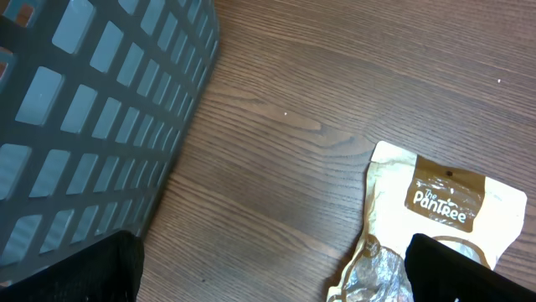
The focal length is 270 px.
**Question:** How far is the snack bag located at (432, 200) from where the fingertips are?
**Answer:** 24.5 centimeters.

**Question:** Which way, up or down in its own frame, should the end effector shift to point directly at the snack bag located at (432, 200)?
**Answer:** Down.

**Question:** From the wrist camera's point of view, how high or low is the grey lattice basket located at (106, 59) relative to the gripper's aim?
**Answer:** Up by 5.1 centimeters.

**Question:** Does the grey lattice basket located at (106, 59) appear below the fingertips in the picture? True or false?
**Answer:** False.

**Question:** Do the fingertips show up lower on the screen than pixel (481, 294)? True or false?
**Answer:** False.

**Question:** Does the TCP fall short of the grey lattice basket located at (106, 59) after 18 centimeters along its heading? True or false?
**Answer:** False.

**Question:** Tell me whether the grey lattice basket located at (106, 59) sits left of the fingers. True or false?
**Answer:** True.

